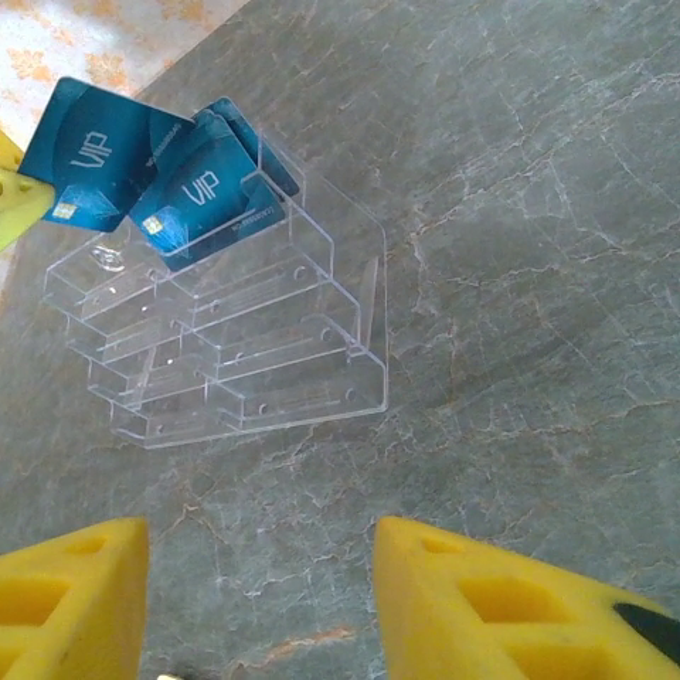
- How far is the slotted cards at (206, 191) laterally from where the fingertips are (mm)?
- Around 27 mm left.
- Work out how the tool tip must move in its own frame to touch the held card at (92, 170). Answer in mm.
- Move the gripper 72 mm left, 33 mm up and 172 mm forward.
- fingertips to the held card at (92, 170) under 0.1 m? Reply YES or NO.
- NO
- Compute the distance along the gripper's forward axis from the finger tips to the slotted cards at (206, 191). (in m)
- Looks like 0.199 m.
